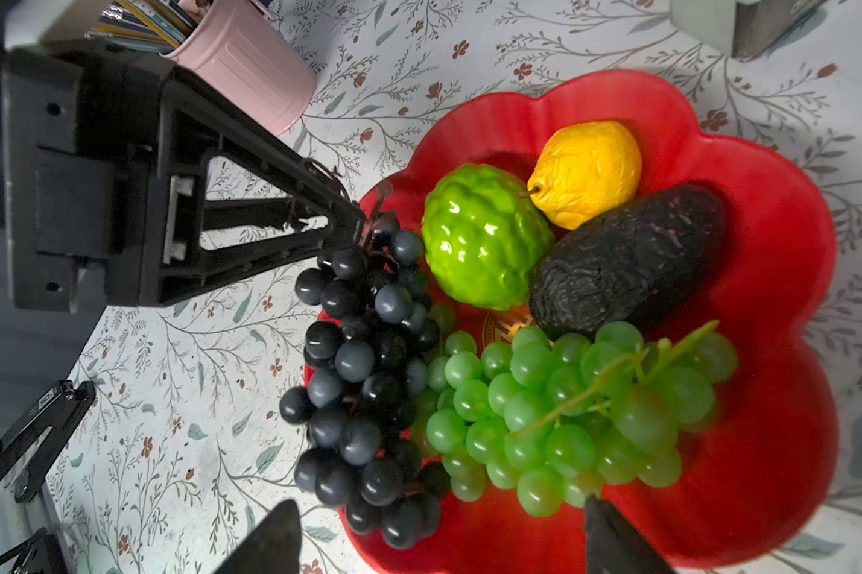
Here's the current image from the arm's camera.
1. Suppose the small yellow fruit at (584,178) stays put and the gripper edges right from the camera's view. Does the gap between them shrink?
yes
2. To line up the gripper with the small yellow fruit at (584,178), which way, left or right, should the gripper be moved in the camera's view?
right
